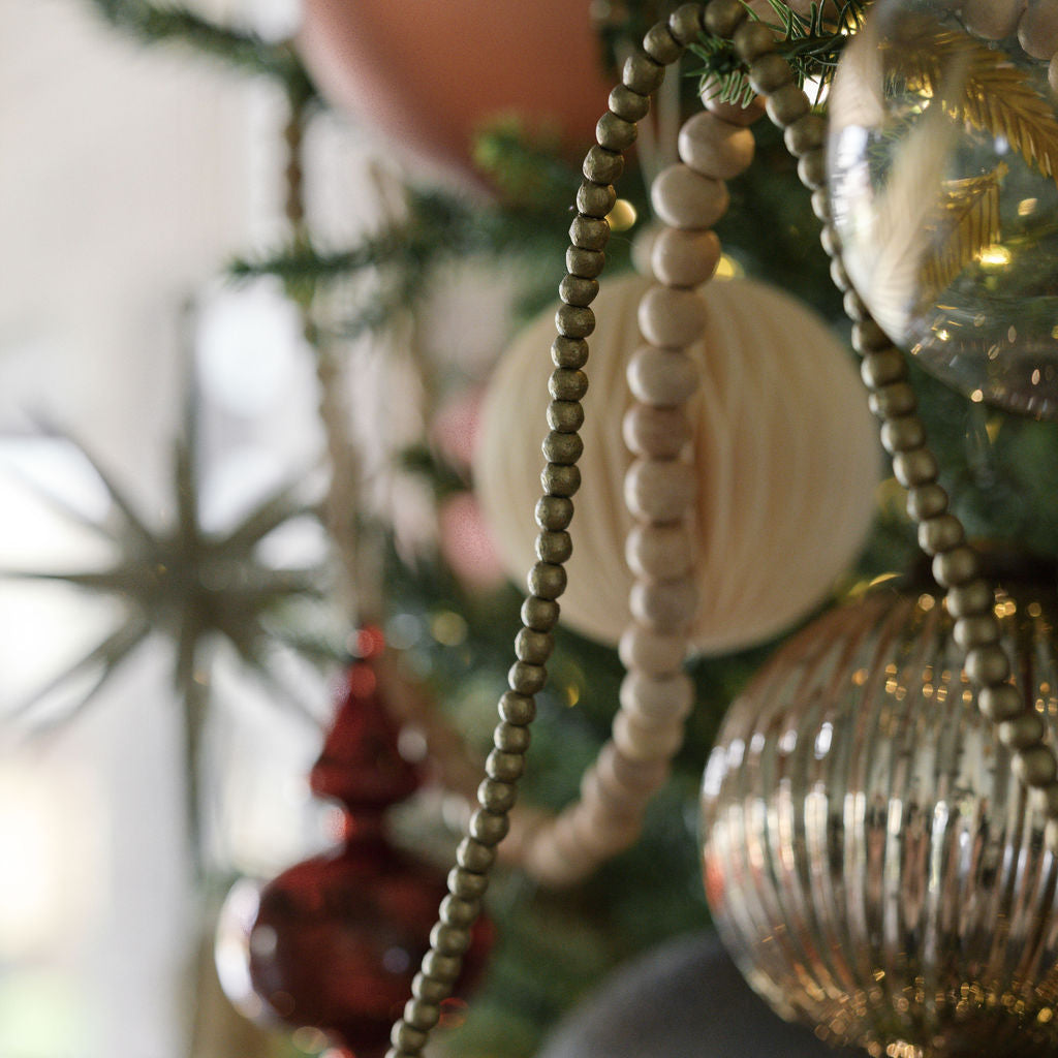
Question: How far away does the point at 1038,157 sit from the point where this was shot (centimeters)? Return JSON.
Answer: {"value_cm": 30.7}

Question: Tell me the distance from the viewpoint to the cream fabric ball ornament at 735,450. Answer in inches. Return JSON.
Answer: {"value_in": 17.1}

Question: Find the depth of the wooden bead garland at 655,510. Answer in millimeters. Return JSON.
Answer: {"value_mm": 365}

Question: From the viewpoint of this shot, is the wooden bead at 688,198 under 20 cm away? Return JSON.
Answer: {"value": false}

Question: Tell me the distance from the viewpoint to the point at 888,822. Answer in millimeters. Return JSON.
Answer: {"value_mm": 365}

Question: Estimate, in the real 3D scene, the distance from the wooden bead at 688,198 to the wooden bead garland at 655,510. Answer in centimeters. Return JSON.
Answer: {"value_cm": 6.3}

